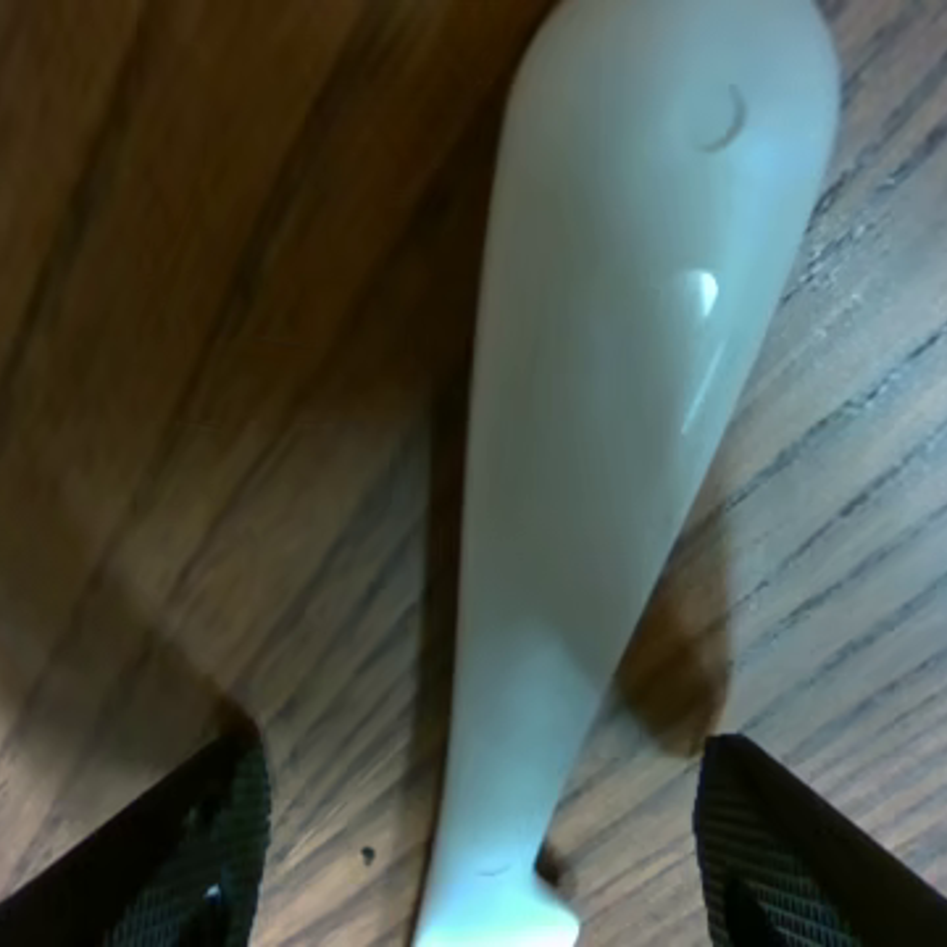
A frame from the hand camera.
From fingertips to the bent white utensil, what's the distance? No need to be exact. Approximately 7 cm.
